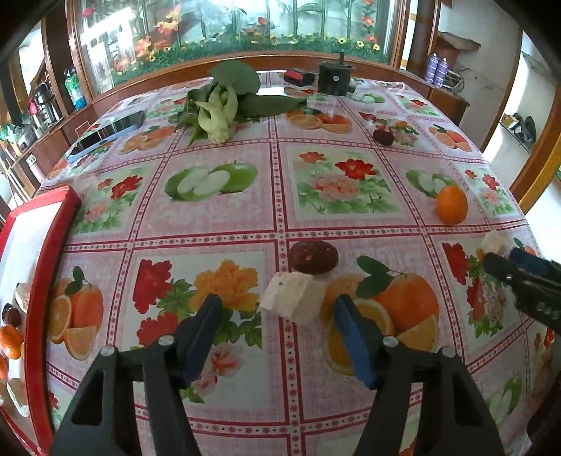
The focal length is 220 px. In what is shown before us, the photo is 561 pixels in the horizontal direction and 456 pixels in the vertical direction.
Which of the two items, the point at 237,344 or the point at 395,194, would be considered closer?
the point at 237,344

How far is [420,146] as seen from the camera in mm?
229

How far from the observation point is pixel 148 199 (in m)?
0.169

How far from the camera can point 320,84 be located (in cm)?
31.5

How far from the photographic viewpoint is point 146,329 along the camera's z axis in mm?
110

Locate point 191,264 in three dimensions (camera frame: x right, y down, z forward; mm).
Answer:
(-57, 15, 136)

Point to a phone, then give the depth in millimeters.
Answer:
(107,132), 256 millimeters

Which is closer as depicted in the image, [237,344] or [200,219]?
[237,344]

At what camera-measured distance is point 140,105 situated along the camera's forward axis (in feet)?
1.068

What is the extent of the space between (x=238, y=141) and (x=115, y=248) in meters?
0.164

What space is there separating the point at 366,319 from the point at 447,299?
9.0 centimetres

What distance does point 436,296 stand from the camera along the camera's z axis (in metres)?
0.122

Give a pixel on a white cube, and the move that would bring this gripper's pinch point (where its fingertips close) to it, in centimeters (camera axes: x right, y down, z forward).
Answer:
[291,296], offset (0.7, -0.8, -3.0)

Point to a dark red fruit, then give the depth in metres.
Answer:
(313, 257), 0.120 metres

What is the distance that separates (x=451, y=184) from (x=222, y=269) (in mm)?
267

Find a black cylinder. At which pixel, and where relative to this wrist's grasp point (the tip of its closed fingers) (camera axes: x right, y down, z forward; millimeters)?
(335,77), offset (102, -322, 157)

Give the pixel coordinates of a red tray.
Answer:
[39,281]

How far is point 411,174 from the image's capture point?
0.194 metres

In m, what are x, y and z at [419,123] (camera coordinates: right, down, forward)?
(0.242, -0.202, 0.269)

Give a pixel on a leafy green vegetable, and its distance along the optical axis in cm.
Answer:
(219, 102), 20.8 cm

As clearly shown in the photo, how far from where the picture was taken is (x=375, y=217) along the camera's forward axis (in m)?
0.159

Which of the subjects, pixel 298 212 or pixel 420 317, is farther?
pixel 298 212
